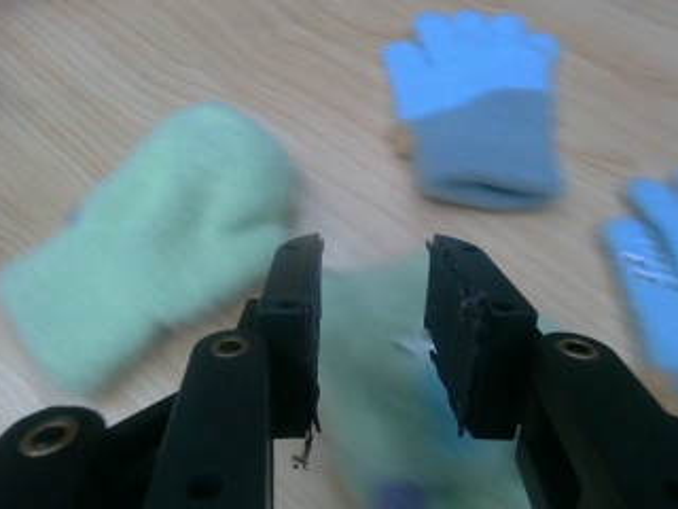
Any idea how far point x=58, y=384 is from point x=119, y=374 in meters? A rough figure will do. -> 0.02 m.
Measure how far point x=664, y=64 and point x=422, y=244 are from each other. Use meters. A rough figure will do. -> 0.18 m.
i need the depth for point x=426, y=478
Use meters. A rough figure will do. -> 0.14 m.
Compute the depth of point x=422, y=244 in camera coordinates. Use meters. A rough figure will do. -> 0.18 m.
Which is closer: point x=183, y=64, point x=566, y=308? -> Point x=566, y=308.
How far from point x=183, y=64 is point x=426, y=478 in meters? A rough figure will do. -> 0.22 m.
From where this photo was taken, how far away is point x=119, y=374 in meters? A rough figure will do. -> 0.15 m.
